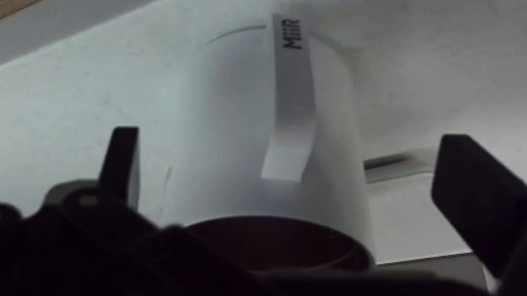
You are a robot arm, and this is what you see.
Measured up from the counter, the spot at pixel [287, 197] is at 8.5 cm.
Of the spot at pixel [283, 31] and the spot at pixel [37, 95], the spot at pixel [283, 31] is higher.
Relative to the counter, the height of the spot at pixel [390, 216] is 2.1 cm.
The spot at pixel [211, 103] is 3.9 cm above the counter.
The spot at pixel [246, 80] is 3.3 cm above the counter.
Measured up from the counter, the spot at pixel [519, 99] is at 0.0 cm.
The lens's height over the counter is 18.9 cm.
